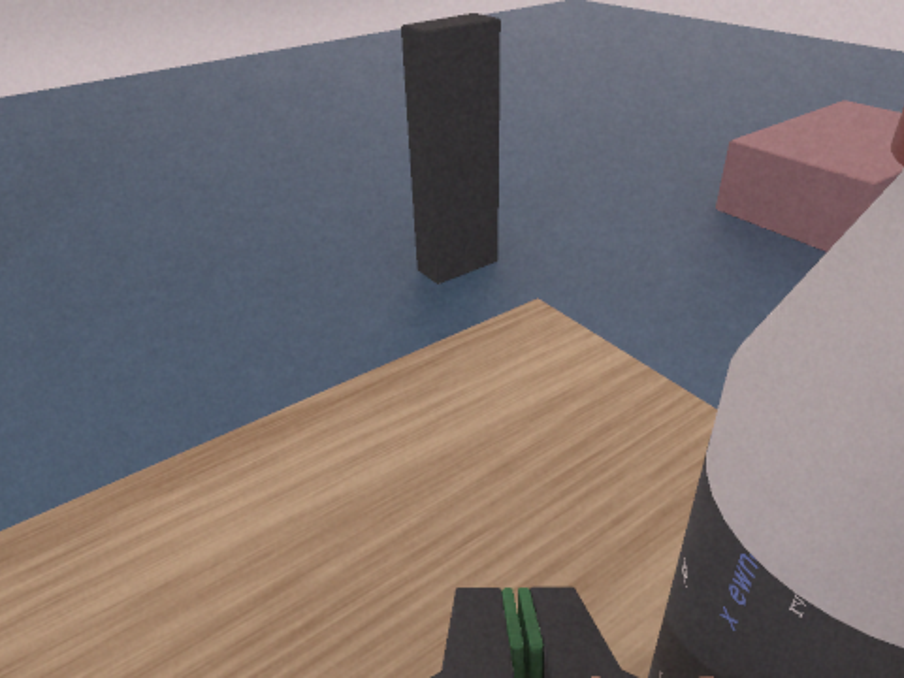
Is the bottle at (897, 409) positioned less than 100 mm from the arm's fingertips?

yes

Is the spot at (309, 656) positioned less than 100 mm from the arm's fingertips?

yes

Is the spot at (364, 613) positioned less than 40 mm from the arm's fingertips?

no

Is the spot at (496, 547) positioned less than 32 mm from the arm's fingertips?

no

